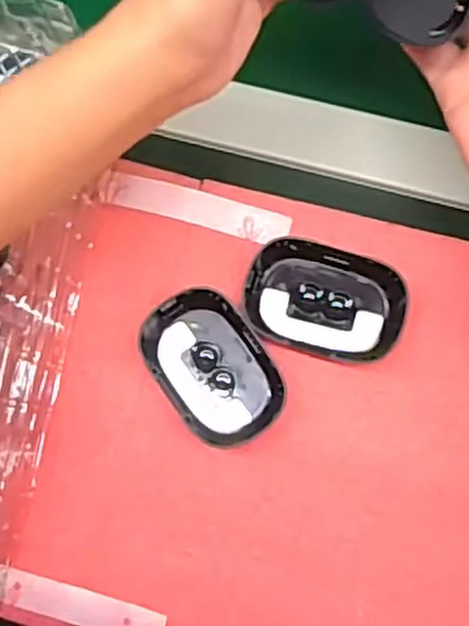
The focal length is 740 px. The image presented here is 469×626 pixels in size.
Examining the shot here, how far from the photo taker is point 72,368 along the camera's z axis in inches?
16.75

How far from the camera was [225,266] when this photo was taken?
1.418 ft

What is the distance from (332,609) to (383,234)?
211mm

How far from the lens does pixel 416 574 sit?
400 mm

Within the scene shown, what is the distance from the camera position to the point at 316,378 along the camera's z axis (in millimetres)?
418

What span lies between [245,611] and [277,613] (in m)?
0.02

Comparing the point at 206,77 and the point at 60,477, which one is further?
the point at 60,477

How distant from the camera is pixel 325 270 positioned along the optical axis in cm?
42.6

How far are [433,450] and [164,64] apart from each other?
0.25 metres

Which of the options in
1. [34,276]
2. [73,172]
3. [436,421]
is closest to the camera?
[73,172]

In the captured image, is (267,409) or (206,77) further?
(267,409)

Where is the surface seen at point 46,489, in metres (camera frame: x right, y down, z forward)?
(-0.107, 0.101, 0.412)

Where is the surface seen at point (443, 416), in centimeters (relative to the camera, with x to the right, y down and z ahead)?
(11.6, 5.8, 41.2)

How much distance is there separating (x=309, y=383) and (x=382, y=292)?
0.07 meters

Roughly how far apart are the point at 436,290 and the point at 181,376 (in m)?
0.15

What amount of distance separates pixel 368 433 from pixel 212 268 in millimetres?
130

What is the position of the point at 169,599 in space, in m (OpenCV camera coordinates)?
(-0.036, 0.160, 0.399)

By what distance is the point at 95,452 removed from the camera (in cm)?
41.5

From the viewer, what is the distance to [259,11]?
35.1 cm

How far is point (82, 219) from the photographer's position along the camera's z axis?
0.43 meters

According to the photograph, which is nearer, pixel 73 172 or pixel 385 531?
pixel 73 172

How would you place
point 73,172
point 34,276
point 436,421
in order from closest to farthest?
point 73,172 < point 34,276 < point 436,421

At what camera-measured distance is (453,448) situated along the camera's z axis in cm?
41.0
